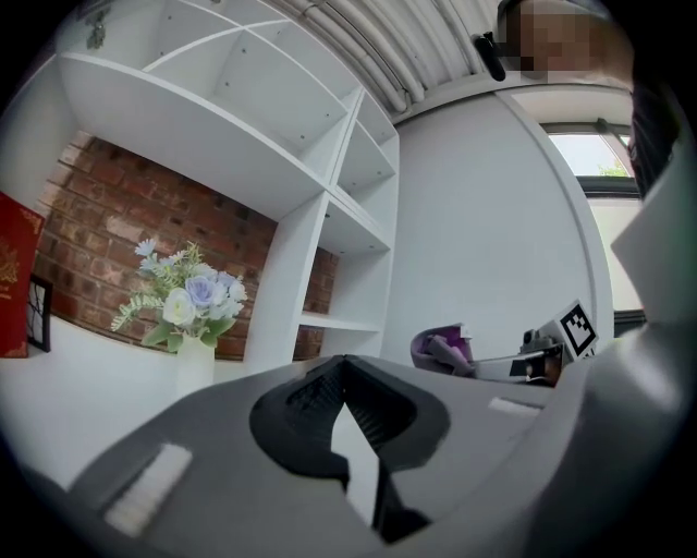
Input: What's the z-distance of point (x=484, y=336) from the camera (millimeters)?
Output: About 488 mm.
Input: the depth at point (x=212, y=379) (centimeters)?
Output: About 23.0 cm.
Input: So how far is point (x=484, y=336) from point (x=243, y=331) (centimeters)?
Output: About 83.7 cm.
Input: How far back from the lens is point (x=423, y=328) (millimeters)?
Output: About 655 mm.
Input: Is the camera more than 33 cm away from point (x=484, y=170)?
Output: Yes.
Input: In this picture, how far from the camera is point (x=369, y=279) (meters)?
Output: About 0.511 m.
